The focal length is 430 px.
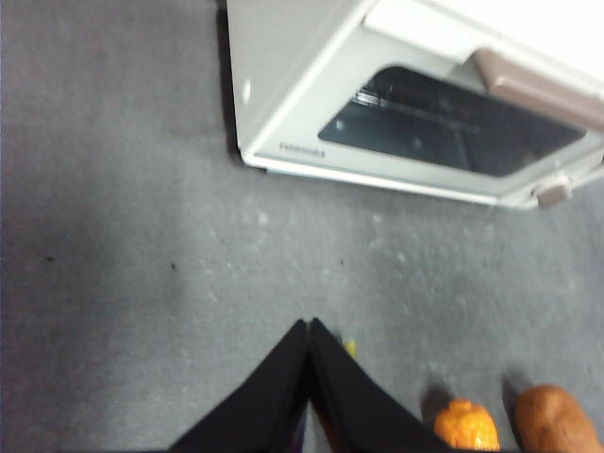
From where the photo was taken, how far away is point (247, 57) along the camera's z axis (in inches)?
13.15

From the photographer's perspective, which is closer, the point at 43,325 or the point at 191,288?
the point at 43,325

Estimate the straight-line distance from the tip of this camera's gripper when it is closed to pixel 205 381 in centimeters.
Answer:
18.9

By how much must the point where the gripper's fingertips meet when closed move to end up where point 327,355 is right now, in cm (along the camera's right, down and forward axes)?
(0.3, -0.1, -2.7)

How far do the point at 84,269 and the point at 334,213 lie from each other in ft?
0.696

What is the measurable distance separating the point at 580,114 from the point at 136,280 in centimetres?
30.9

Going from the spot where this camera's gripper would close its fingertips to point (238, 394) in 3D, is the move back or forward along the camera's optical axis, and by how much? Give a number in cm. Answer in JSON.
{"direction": "back", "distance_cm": 4.0}

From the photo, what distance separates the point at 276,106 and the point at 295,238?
12.0cm

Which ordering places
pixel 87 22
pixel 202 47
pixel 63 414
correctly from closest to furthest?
1. pixel 63 414
2. pixel 87 22
3. pixel 202 47

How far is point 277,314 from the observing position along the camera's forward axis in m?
0.329

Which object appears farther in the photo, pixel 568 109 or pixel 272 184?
pixel 272 184

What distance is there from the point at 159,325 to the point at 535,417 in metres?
0.332

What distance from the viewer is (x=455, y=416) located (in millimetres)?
336

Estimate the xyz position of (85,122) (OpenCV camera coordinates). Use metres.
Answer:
(-0.162, -0.076, 0.312)

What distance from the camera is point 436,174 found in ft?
1.312

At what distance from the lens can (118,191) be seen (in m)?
0.305

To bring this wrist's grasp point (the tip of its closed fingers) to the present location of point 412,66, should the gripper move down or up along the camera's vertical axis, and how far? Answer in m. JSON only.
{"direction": "up", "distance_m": 0.126}

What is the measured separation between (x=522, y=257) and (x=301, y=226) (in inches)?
12.10

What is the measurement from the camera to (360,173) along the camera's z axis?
38.0 cm

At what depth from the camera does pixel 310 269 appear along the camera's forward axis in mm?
361

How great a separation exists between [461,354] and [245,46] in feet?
1.101

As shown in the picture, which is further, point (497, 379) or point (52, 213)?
point (497, 379)

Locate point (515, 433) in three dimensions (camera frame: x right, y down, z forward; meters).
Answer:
(0.195, 0.195, 0.406)

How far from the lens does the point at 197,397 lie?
278 millimetres

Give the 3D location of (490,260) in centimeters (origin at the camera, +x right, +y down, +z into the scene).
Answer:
(20.7, 3.8, 49.1)

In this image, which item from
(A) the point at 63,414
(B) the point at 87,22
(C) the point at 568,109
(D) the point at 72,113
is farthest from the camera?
(B) the point at 87,22

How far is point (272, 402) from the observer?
8.0cm
